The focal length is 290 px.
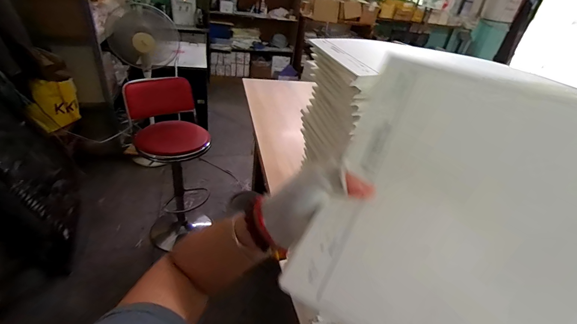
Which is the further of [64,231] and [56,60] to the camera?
[56,60]

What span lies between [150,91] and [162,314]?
1406mm

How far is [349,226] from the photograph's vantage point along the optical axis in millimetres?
253

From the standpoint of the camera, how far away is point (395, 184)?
289 mm

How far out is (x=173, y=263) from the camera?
0.368 m

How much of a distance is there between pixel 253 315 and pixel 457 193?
50.33 inches

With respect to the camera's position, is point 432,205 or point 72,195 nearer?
point 432,205

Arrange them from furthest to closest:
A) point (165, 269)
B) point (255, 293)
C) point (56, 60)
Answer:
point (56, 60) > point (255, 293) > point (165, 269)

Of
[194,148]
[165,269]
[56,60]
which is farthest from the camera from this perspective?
[56,60]

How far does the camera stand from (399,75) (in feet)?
0.970

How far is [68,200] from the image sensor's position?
4.988 ft

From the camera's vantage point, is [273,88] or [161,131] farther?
[273,88]

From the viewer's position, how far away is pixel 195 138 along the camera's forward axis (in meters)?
1.556

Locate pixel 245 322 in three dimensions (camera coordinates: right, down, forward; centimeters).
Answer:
(-19.6, 73.8, 134.5)

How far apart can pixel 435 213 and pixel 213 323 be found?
1.404 metres

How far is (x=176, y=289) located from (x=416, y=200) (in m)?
0.304

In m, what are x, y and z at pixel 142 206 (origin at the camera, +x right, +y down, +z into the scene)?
(-0.966, 0.296, 1.935)

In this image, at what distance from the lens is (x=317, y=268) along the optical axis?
234mm

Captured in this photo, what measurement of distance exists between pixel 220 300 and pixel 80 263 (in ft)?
2.485

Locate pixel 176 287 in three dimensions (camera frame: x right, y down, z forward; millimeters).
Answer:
(-140, 158, 366)

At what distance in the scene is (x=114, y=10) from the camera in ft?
7.416

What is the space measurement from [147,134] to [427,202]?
4.993ft

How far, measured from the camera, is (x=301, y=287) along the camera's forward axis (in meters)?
0.229
